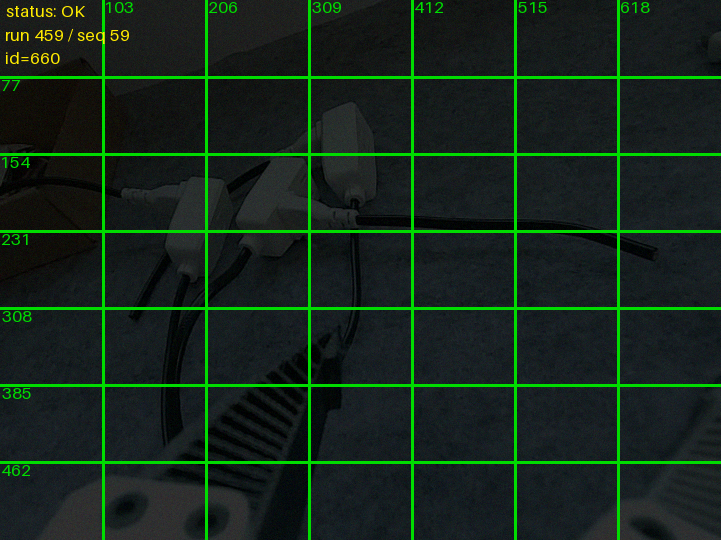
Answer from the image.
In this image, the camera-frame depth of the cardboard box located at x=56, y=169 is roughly 29.3 cm.
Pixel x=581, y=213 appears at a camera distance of 22.4 cm.
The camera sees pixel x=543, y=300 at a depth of 20.4 cm.
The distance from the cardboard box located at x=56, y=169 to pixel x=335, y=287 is 18.3 cm.
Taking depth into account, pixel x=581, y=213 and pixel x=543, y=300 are 4.8 cm apart.
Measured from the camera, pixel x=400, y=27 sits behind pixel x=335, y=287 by 12.3 cm.
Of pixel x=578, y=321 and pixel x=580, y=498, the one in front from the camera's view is pixel x=580, y=498.
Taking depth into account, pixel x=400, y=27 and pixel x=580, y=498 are 31.9 cm apart.
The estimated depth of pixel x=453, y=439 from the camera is 18.2 cm.
